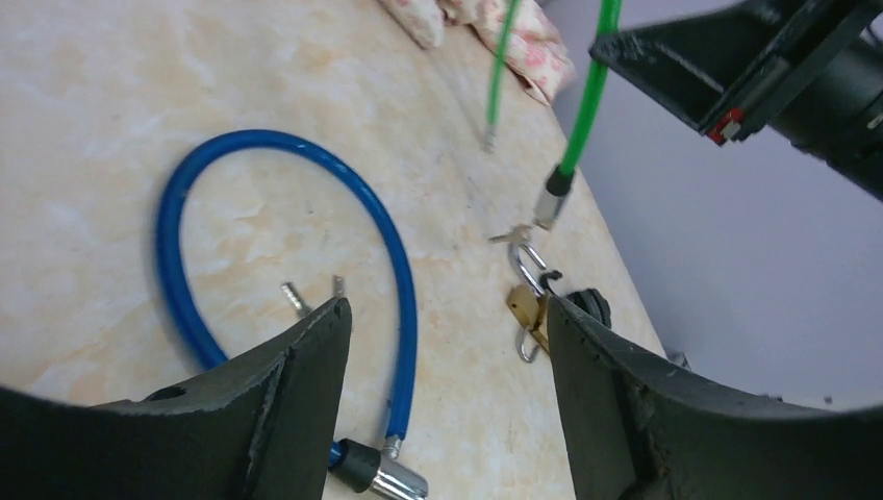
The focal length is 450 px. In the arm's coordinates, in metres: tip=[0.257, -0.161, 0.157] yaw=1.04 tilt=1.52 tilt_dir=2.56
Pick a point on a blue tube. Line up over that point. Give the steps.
Blue tube: at (247, 140)
Where the gripper would land: (255, 406)
Offset right in the picture ≈ -0.053 m
Offset up in the picture ≈ 0.155 m
Picture right, in the arm's axes = (cos(yaw), sin(yaw)) = (cos(1.04), sin(1.04)) = (0.506, 0.862)
Picture up, in the arm's axes = (-sin(yaw), cos(yaw)) = (-0.862, 0.506)
Move = offset right · picture right + offset up · picture up = -0.053 · (0.506, 0.862) + 0.155 · (-0.862, 0.506) = (-0.160, 0.033) m
New position = tip + move = (0.257, -0.161) + (-0.160, 0.033) = (0.097, -0.128) m
Distance to move = √((-0.160)² + 0.033²) = 0.163 m
Lined up to begin with (within 0.02 m)? 0.163 ≥ 0.02, so no
